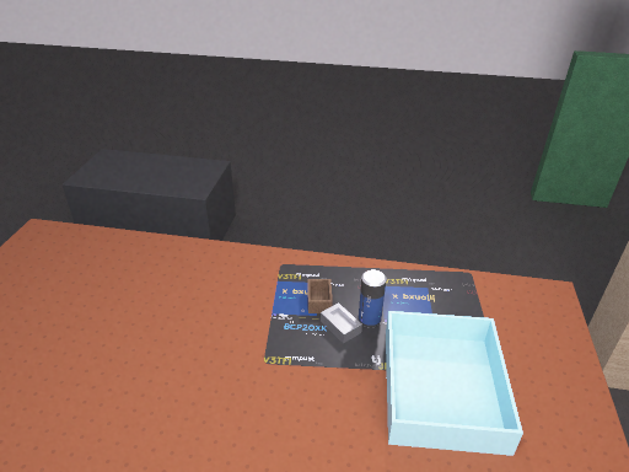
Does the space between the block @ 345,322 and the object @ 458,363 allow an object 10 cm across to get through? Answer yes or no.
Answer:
No
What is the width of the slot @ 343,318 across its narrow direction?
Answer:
3 cm
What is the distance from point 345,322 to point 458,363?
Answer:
26 cm
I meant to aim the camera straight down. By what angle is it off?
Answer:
53°
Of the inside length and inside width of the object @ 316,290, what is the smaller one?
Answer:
5 cm
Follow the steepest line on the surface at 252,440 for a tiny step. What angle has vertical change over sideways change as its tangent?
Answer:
0°
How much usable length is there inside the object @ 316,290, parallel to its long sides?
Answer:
7 cm
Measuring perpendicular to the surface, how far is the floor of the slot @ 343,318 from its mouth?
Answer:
1 cm
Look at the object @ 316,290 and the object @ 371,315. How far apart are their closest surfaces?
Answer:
6 cm
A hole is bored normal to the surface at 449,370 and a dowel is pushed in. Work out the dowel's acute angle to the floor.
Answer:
90°
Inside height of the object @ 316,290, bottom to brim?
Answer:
3 cm
